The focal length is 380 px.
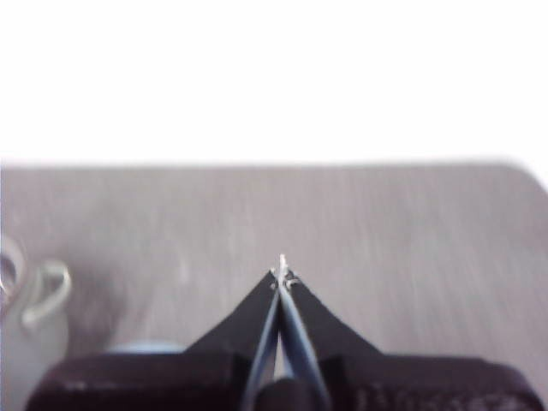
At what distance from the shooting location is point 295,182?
728 mm

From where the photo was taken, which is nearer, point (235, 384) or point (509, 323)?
point (235, 384)

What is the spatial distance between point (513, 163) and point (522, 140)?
0.045 meters

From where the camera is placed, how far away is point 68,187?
28.96 inches

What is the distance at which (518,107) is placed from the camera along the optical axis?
0.705m

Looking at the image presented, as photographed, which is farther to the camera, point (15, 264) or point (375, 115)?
point (375, 115)

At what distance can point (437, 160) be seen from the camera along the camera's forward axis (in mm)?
781

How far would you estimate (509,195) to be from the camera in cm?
66.9

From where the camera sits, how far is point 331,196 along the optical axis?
687 mm

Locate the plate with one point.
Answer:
(146,348)

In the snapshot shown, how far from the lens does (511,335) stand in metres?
0.449

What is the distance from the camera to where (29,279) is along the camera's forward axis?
1.209ft

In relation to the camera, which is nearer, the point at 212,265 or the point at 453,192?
the point at 212,265

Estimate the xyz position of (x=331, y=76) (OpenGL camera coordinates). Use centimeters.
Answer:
(9.3, 23.4, -70.8)

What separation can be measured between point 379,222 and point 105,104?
23.34 inches

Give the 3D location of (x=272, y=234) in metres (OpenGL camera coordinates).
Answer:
(-0.013, -0.047, -0.609)

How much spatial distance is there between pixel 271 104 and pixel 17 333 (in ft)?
1.817

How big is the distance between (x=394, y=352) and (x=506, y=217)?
13.05 inches
